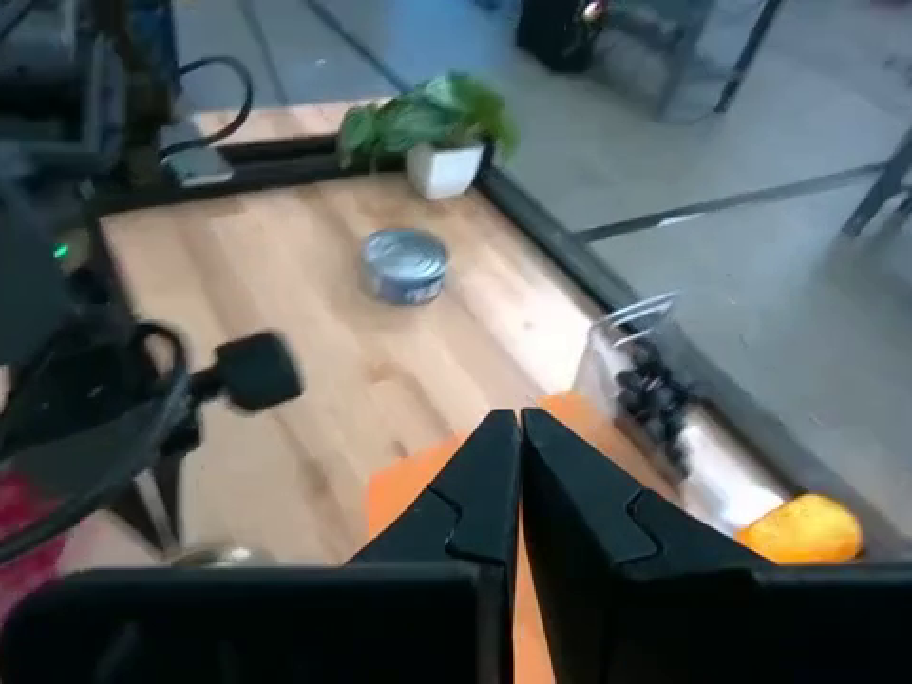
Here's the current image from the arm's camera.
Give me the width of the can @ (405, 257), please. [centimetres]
7.6 centimetres
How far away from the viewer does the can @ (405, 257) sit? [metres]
0.602 metres
